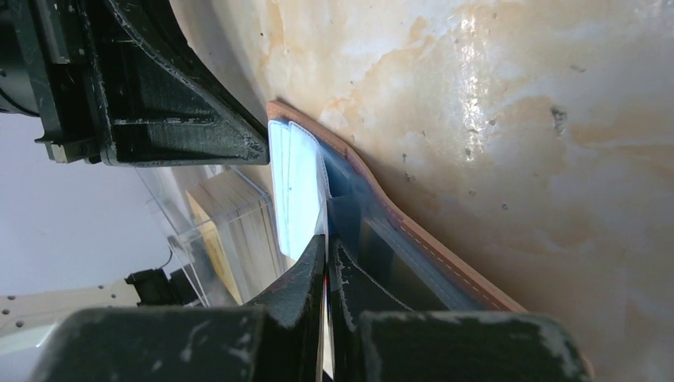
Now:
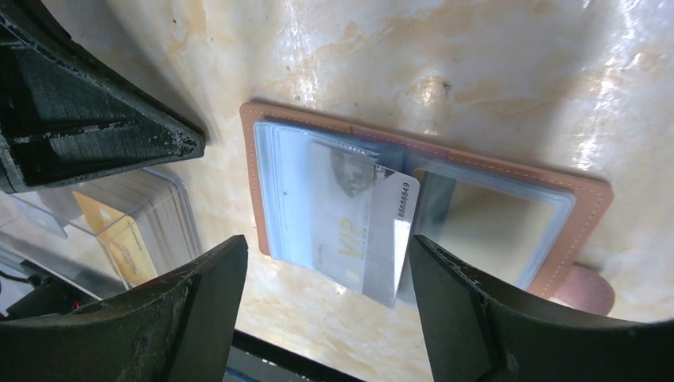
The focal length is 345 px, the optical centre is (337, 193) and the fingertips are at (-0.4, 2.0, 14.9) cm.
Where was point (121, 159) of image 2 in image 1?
[198, 153]
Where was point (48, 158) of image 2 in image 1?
[145, 142]
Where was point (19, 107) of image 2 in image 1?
[130, 95]
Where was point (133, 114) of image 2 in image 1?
[211, 113]
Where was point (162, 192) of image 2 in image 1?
[250, 203]
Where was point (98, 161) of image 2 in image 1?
[180, 152]
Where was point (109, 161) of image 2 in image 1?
[188, 153]
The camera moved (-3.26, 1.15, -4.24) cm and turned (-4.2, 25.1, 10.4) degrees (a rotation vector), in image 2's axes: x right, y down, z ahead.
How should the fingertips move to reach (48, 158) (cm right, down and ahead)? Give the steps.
Match in image 1: (145, 142)
Lens distortion: small
With the camera's turn undone = (145, 142) rotated by (4.2, -25.1, -10.4) degrees = (-161, 156)
Disparity in x = -161 - 48 = -209 px
Pixels from centre = -161 - 337 = -498 px
Depth = (focal length * move right - pixels from centre * move ahead) / disparity = (345 * (-3.26) - (-498) * (-4.24)) / (-209) = (-1124.7 - 2111.52) / (-209) = -3236.22 / (-209) = 15.5 cm
Right of the camera ~ -13.2 cm
Down from the camera ~ -1.6 cm
From the fingertips = (right, down, depth) - fingertips = (-13.2, -1.6, 15.5) - (-0.4, 2.0, 14.9) = (-12.8, -3.6, 0.6) cm
Between the fingers? no
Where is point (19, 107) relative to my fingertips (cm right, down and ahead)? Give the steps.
Match in image 1: (130, 95)
Lens distortion: small
With the camera's turn undone = (130, 95) rotated by (4.2, -25.1, -10.4) degrees = (-220, 84)
Disparity in x = -220 - 19 = -239 px
Pixels from centre = -220 - 337 = -557 px
Depth = (focal length * move right - pixels from centre * move ahead) / disparity = (345 * (-3.26) - (-557) * (-4.24)) / (-239) = (-1124.7 - 2361.68) / (-239) = -3486.38 / (-239) = 14.6 cm
Right of the camera ~ -13.7 cm
Down from the camera ~ -3.7 cm
From the fingertips = (right, down, depth) - fingertips = (-13.7, -3.7, 14.6) - (-0.4, 2.0, 14.9) = (-13.3, -5.7, -0.3) cm
Between the fingers? no
